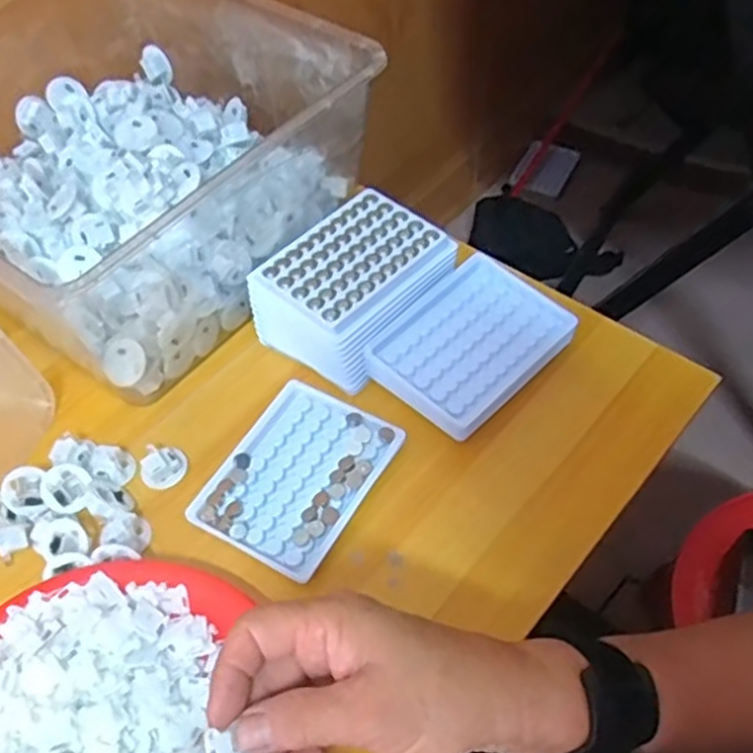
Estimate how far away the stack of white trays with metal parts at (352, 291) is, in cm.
54.8
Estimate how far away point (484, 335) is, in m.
0.523
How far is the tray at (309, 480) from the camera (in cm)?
50.0
